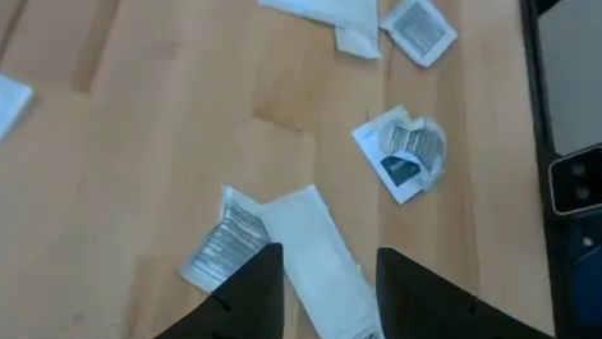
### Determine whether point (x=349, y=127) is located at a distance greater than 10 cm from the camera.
Yes

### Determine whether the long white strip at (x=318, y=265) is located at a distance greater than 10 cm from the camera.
Yes

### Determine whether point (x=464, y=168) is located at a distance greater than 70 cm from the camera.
No

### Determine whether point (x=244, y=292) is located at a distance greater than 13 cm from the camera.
No

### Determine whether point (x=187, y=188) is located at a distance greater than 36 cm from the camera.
No

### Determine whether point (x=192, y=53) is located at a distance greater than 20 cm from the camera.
Yes

